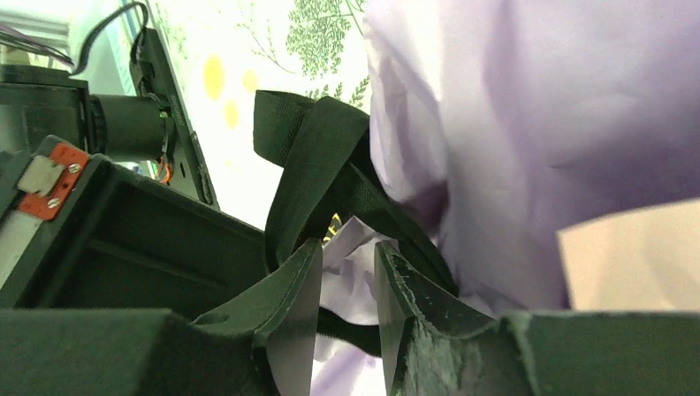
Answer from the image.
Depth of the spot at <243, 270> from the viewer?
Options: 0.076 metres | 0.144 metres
0.144 metres
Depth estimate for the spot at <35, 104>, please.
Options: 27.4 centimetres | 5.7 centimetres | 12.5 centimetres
27.4 centimetres
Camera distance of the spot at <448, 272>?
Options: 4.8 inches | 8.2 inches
4.8 inches
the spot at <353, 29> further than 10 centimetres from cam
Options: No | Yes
Yes
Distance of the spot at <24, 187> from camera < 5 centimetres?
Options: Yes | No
No
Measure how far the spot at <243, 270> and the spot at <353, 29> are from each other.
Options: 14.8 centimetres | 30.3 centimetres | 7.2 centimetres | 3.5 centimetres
14.8 centimetres
